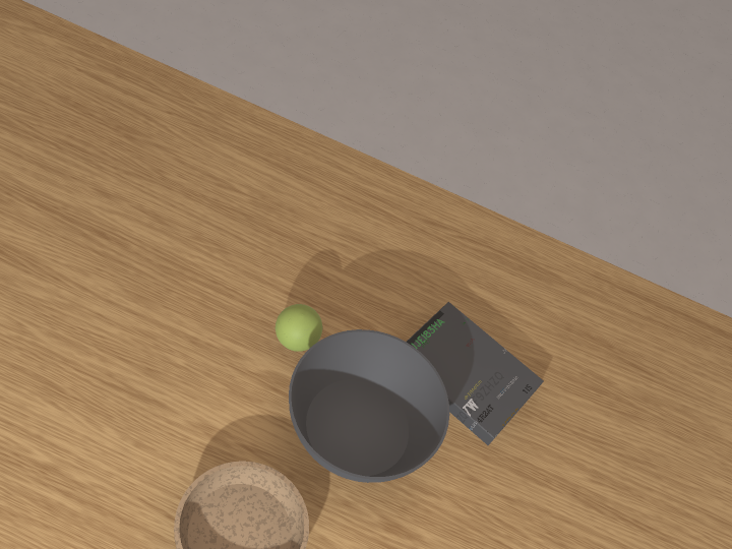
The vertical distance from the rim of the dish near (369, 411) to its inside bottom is 47 mm.
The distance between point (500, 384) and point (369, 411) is 118 mm.
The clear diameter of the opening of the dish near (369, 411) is 123 mm.
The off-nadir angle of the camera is 37°.
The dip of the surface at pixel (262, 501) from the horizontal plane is 0°.
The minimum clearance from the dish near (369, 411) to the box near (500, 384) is 16 mm.
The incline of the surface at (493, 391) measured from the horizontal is 0°.
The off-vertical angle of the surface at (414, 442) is 28°.
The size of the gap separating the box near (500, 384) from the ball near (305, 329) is 65 mm.
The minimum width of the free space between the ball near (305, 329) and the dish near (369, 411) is 18 mm.
